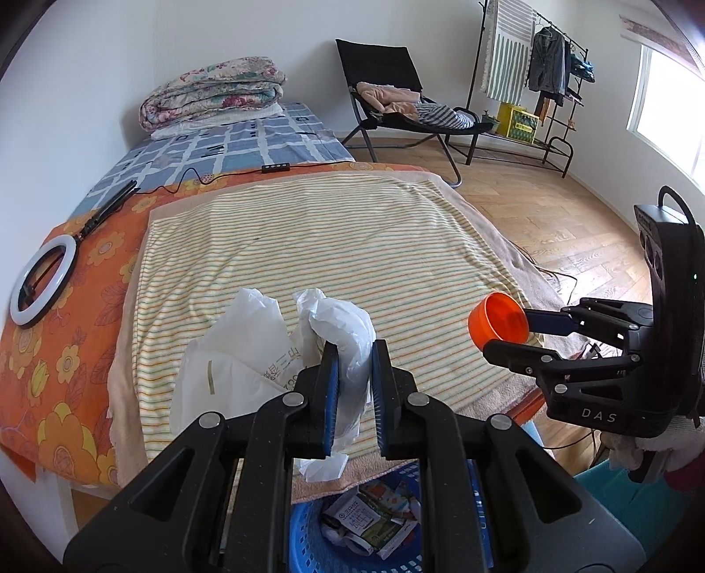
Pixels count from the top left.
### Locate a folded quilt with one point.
[212, 97]

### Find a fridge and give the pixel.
This photo doesn't show any fridge.

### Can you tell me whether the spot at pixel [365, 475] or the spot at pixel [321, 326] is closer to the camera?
the spot at pixel [321, 326]

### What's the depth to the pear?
This photo doesn't show any pear.

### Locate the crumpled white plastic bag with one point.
[339, 326]

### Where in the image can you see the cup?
[498, 318]

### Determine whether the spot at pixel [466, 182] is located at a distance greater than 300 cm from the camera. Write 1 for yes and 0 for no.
0

